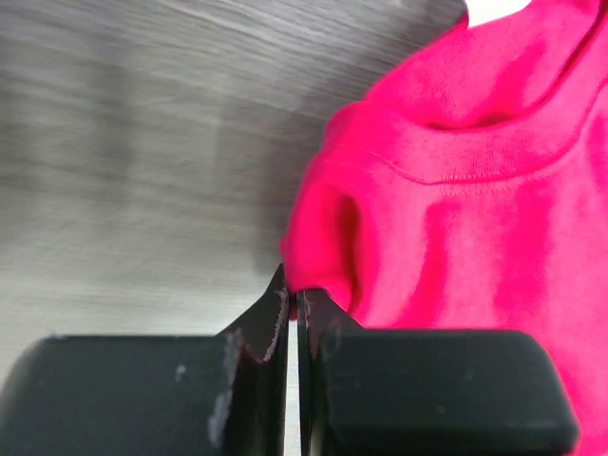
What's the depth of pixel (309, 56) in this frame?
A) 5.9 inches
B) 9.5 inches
A
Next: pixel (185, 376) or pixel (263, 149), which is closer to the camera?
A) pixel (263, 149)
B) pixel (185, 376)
B
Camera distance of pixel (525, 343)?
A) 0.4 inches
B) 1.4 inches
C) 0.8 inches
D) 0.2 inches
B
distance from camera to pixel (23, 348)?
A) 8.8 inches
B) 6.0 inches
B
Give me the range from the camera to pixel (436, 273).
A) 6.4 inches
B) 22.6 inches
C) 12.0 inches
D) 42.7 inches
A
